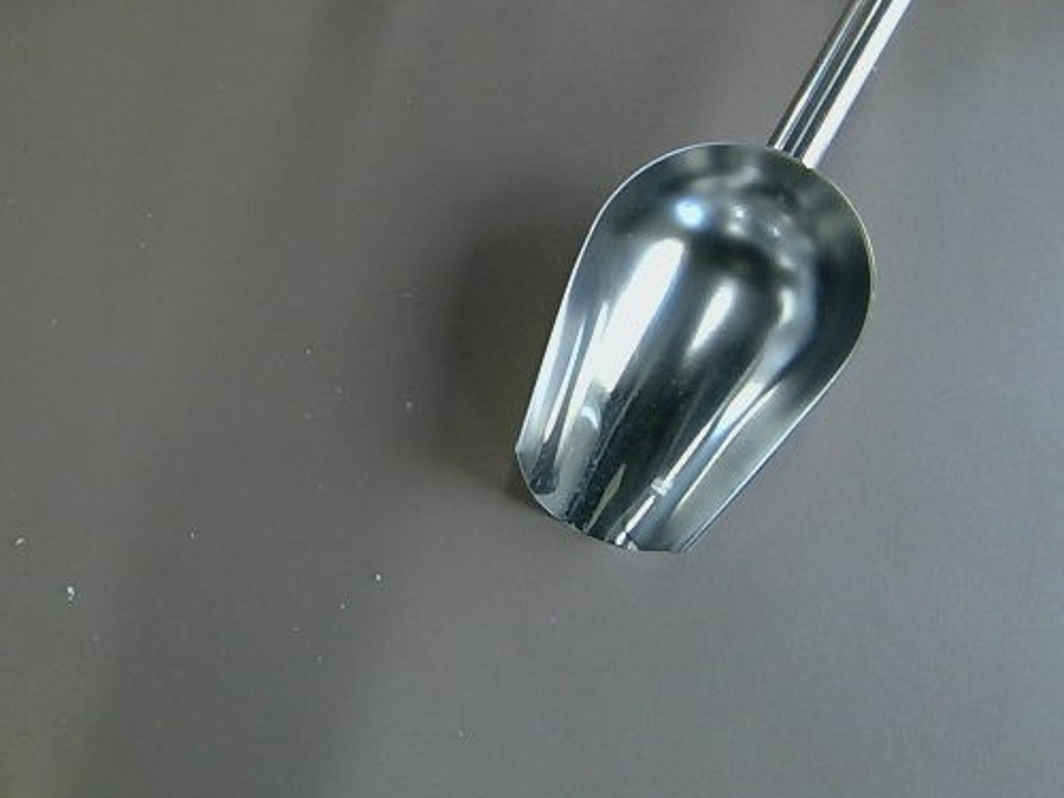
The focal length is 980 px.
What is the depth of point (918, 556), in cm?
35.2
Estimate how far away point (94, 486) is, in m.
0.366
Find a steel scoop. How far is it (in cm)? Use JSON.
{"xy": [709, 320], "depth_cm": 35.2}
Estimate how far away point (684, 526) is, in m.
0.337
